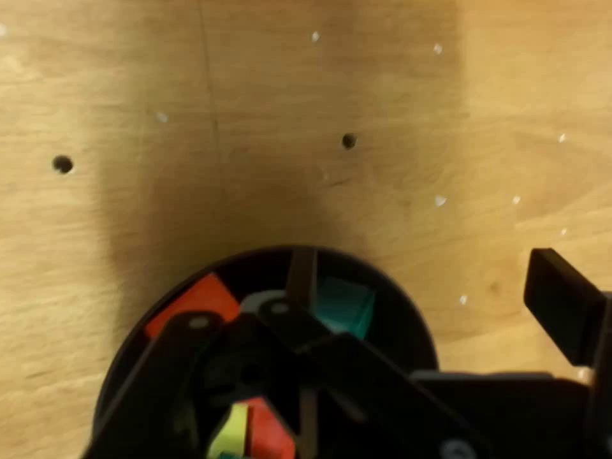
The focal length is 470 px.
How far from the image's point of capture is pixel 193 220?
276 mm

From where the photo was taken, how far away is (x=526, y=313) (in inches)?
13.32

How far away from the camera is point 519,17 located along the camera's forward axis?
0.314 m

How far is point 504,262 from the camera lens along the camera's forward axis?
0.330 m

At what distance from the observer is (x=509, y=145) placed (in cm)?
32.2

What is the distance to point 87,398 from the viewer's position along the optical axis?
27.1 centimetres

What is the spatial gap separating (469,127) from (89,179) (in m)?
0.237

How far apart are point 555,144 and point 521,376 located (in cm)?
29.1

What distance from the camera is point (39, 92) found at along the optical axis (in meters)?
0.253

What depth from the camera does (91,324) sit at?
26.8cm

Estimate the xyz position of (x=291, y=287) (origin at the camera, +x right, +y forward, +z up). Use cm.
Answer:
(-0.4, 13.1, -1.6)

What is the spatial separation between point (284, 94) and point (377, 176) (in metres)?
0.078

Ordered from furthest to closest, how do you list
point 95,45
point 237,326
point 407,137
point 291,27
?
point 407,137
point 291,27
point 95,45
point 237,326

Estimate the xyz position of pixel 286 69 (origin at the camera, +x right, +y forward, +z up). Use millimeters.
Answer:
(-11, 281, 95)

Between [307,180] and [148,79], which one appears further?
[307,180]

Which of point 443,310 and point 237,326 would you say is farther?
point 443,310

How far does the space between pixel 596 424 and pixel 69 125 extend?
0.267m

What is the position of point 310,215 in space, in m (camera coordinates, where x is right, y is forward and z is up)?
(0.003, 0.292, 0.009)

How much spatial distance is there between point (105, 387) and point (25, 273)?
0.090m

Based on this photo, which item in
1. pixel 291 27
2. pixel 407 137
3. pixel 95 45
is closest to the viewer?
pixel 95 45

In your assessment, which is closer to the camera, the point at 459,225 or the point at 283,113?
the point at 283,113

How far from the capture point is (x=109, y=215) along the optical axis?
266 millimetres

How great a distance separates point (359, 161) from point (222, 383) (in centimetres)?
20.7
